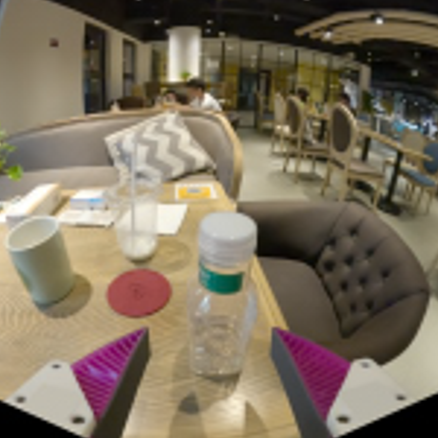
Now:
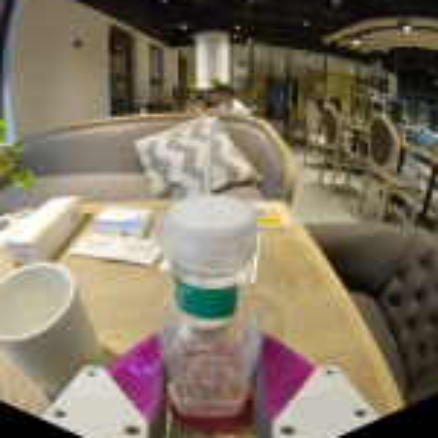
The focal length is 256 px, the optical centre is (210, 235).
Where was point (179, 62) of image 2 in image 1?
[152, 56]
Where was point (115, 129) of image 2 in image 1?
[88, 126]
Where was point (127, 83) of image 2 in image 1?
[100, 78]
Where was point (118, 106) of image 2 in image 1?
[91, 101]
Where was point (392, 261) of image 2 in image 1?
[324, 231]
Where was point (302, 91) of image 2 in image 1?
[274, 83]
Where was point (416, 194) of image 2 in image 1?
[378, 179]
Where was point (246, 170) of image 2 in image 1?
[202, 160]
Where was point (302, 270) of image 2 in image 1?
hidden
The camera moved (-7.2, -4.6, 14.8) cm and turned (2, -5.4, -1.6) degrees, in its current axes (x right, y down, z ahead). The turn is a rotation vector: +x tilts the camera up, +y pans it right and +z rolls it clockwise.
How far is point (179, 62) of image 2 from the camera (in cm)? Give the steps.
Match in image 1: (152, 56)
Lens distortion: too large to triangulate
Depth: about 529.1 cm
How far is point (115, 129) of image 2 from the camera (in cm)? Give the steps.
Match in image 1: (88, 126)
Lens distortion: too large to triangulate
Depth: about 128.7 cm
